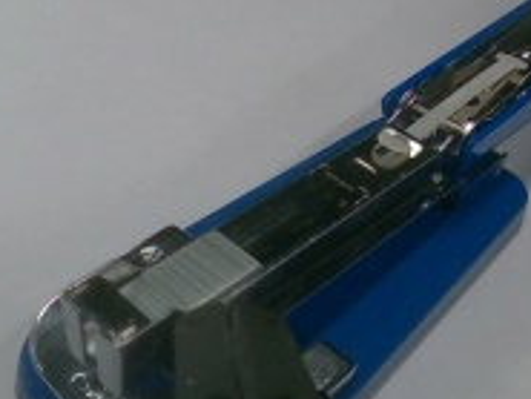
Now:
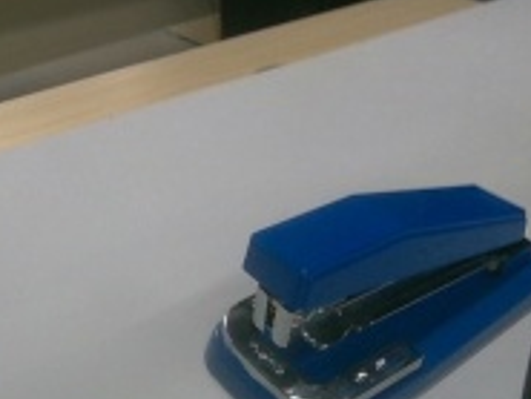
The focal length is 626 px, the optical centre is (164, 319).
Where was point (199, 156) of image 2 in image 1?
[24, 55]
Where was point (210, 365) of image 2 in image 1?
out of view
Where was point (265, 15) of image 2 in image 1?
out of view
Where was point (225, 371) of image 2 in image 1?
out of view
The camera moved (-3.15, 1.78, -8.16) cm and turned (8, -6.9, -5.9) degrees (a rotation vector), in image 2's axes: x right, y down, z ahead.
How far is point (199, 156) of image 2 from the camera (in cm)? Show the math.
In image 1: (24, 55)
Lens distortion: small
Without the rotation = (24, 55) rotated by (-8, 6.9, 5.9) degrees = (128, 148)
Disparity in x = 128 - 199 = -71 px
Pixels from centre = 128 - 164 = -36 px
Depth = (focal length × move right - pixels from centre × move ahead) / disparity = (626 × (-3.15) - (-36) × (-8.16)) / (-71) = (-1971.9 - 293.76) / (-71) = -2265.66 / (-71) = 31.9 cm
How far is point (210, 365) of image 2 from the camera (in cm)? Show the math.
In image 1: out of view, so can't triangulate
Estimated depth ≈ 20.9 cm
